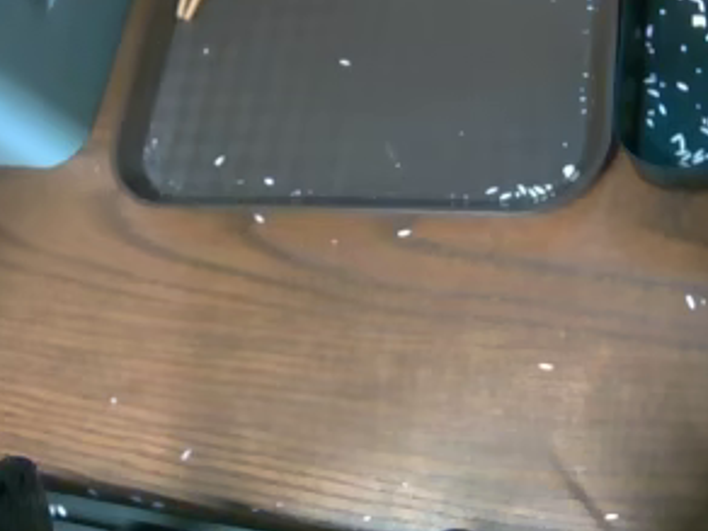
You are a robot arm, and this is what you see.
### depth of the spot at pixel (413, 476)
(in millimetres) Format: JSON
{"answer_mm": 379}

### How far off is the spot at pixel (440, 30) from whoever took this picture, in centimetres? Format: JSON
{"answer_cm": 44.8}

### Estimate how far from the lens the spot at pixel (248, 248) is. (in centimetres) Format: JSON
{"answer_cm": 45.2}

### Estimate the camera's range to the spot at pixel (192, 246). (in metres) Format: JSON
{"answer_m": 0.467}

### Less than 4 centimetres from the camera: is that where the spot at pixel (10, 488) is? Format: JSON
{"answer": false}

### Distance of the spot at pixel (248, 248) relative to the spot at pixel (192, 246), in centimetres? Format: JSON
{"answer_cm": 3.7}

